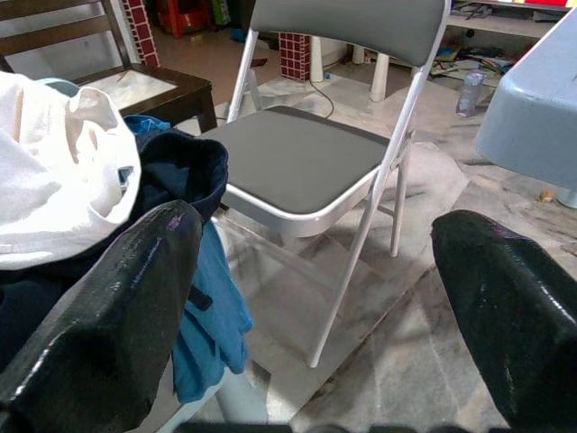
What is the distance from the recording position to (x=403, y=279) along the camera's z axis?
990 mm

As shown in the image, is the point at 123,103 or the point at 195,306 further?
the point at 123,103

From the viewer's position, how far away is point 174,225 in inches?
3.31

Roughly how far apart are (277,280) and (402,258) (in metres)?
0.363

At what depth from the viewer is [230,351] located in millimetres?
390

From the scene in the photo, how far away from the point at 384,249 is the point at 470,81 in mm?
1004

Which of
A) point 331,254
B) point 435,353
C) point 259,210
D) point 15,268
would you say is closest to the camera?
point 15,268

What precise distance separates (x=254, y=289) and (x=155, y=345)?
92.9cm

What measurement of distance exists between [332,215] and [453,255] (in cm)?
51.8

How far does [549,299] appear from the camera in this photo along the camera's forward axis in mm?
61

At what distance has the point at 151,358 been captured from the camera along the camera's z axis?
0.072 meters

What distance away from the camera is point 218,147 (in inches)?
13.34

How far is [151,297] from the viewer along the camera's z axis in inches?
2.74

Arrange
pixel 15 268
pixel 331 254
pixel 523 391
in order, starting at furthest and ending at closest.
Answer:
pixel 331 254 → pixel 15 268 → pixel 523 391

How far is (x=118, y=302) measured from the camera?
0.061m

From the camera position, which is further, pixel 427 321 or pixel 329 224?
pixel 427 321

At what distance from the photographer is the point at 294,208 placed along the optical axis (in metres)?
0.585

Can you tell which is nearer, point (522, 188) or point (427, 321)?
point (427, 321)

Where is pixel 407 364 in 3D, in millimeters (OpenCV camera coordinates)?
(270, 341, 818)

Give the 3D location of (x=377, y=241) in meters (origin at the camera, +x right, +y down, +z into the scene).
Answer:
(0.271, 0.086, 1.098)

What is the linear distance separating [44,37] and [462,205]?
1369mm

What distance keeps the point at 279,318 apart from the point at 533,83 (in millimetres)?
802

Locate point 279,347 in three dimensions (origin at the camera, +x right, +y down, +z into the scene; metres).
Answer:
(-0.018, 0.317, 0.860)
